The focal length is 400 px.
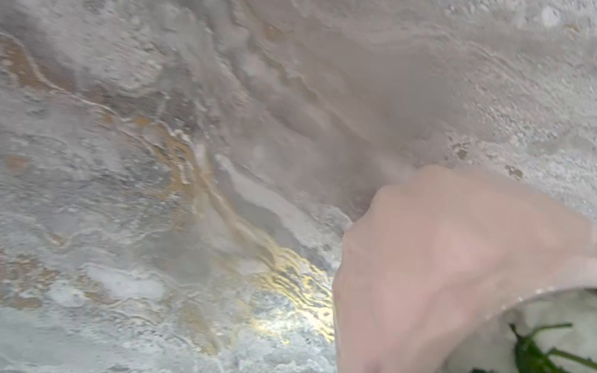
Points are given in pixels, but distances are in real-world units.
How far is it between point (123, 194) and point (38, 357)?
0.303ft

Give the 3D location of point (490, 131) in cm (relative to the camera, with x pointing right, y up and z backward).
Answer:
(10.7, 2.9, -20.8)

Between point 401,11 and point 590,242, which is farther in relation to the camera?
point 401,11

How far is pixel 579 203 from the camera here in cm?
20.9

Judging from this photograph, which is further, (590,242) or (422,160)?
(422,160)

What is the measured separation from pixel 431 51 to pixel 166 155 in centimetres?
14.6

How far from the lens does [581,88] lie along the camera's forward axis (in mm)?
200

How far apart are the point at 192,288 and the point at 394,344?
0.549 ft

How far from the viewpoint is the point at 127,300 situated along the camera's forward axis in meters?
0.24

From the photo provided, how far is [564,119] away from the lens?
0.666ft

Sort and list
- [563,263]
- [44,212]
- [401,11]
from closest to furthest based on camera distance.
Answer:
[563,263] → [401,11] → [44,212]

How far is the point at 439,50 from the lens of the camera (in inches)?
8.06

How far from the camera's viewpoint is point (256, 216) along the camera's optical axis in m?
0.23

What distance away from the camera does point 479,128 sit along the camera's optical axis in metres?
0.21

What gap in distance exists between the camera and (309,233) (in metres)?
0.22

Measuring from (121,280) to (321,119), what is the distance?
0.13 metres

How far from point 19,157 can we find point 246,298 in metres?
0.13

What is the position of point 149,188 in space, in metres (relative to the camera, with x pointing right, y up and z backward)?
(-0.072, -0.001, -0.227)

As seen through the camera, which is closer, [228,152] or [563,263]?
[563,263]

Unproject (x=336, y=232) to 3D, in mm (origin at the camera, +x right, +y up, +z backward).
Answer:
(22, -24, -223)

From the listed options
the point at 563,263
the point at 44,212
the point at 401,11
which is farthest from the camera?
the point at 44,212

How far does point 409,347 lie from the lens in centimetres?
7.8

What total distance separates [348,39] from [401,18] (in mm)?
30
